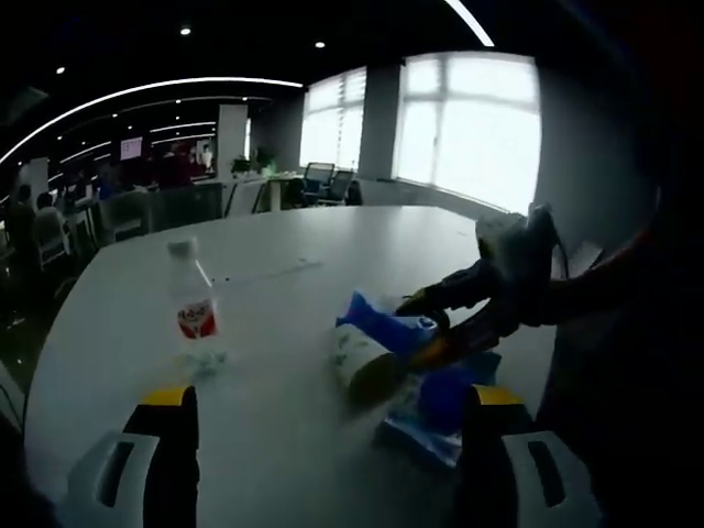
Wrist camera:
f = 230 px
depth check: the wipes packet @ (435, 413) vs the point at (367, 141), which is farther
the point at (367, 141)
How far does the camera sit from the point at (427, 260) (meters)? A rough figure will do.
0.7 meters
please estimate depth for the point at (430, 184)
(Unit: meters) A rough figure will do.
2.6 meters
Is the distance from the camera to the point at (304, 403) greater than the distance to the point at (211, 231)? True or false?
false
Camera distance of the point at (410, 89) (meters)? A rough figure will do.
2.2 meters
